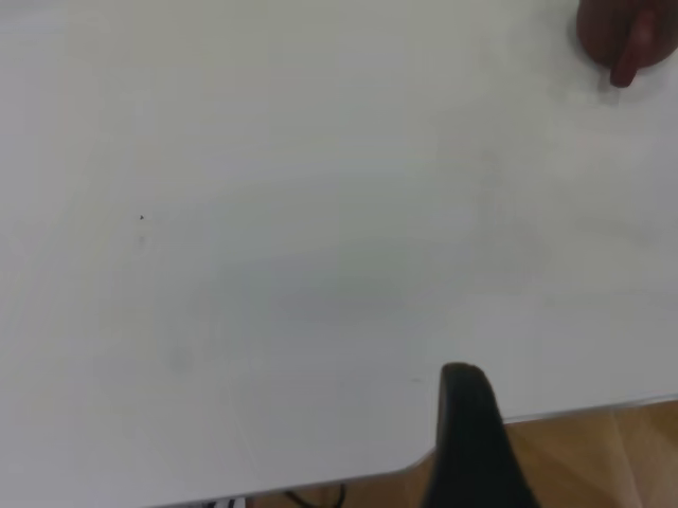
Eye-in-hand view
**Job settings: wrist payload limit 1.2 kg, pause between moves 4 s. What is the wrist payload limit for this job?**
1.2 kg

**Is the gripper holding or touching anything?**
No, the gripper does not appear to be holding anything.

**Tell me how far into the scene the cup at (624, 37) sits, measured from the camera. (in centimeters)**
About 54.5 cm from the camera.

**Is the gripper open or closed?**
It can't be told for certain, because only a single dark finger-like shape is visible.

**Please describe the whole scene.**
A mostly bare white tabletop fills the view, with a dark red mug partly cut off at the top right. A dark gripper part rises from the bottom edge, and a brown wood-look floor shows past the table's edge.

